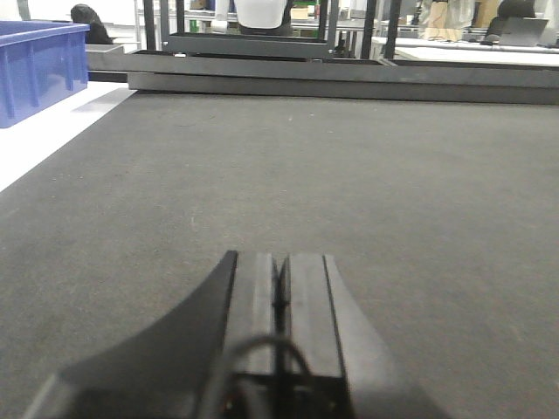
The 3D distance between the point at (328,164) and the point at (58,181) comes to 35.7 cm.
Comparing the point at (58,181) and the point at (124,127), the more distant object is the point at (124,127).
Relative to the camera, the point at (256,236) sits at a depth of 41.9 cm.
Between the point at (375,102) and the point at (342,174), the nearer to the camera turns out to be the point at (342,174).
